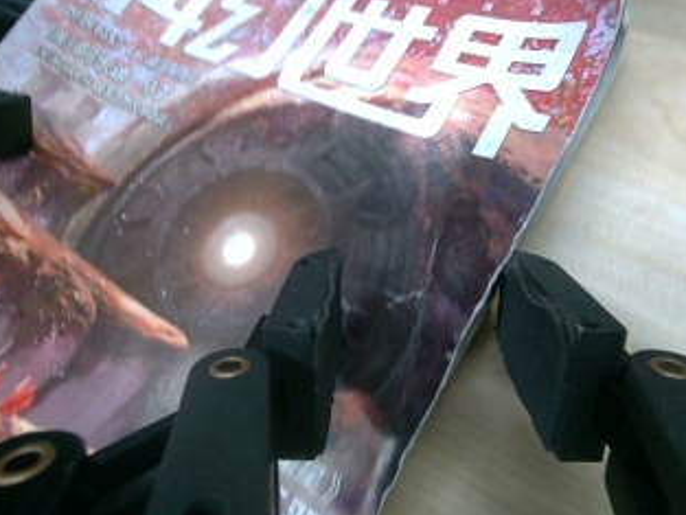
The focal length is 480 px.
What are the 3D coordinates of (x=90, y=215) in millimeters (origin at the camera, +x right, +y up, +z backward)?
(-73, 12, -144)

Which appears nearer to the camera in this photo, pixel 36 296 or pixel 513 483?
pixel 513 483

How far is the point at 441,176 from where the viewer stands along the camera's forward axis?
104 mm

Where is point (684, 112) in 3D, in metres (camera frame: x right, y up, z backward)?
(0.091, 0.038, -0.119)

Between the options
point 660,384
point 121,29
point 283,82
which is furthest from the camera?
point 121,29

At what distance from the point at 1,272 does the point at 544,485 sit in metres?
0.152

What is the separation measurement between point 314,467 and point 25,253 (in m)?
0.105

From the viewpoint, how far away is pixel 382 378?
0.304 feet

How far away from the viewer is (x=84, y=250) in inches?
5.40

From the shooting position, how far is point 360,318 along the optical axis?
0.322ft

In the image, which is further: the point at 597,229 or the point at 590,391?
the point at 597,229

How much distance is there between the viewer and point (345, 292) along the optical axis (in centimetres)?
10.1

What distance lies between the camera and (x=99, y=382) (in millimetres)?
112

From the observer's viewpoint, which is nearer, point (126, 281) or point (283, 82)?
point (126, 281)

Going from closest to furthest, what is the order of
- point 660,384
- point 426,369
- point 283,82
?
point 660,384
point 426,369
point 283,82

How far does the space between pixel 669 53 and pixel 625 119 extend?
0.083ft

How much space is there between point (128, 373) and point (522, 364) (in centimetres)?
8.5

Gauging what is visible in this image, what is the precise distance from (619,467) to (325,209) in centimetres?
7.8

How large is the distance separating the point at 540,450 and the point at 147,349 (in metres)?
0.091

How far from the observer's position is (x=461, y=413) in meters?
0.108

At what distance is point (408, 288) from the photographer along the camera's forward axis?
0.097m

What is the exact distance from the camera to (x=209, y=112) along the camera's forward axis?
155mm

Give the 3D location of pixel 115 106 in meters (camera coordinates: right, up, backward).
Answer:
(-0.077, 0.052, -0.167)
